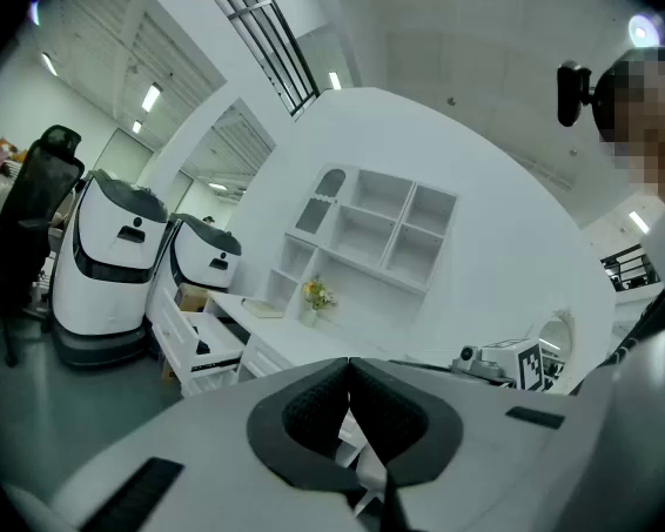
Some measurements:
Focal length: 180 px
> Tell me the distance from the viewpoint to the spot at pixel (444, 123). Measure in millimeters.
1386mm
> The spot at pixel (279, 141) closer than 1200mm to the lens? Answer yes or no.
No
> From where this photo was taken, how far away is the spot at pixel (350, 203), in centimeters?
128.6cm
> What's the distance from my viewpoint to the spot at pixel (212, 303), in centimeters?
90.9cm
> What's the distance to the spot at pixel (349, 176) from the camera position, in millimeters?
1204mm
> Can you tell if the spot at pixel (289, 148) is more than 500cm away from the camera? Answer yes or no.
No
